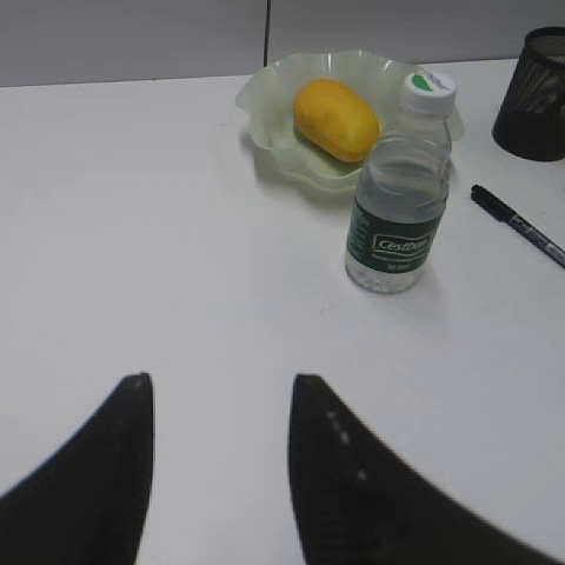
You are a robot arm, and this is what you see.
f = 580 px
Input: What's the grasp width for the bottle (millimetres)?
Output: 58 millimeters
